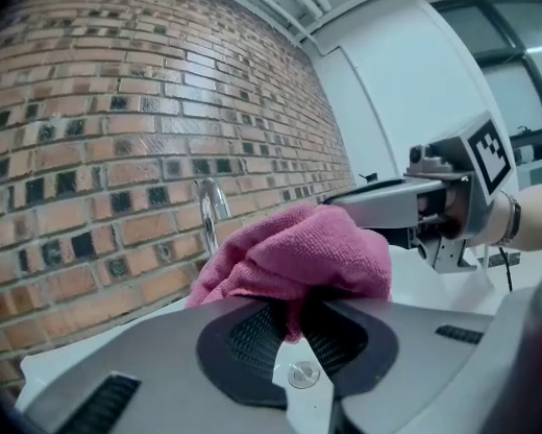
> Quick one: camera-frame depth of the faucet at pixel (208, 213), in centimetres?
31.1 cm
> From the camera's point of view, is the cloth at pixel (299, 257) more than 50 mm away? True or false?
true
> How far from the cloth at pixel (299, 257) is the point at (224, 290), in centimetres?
5.8 cm
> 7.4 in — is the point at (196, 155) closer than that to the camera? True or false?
false
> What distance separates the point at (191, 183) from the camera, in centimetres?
37.3 cm
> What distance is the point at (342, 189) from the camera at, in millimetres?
1054 mm
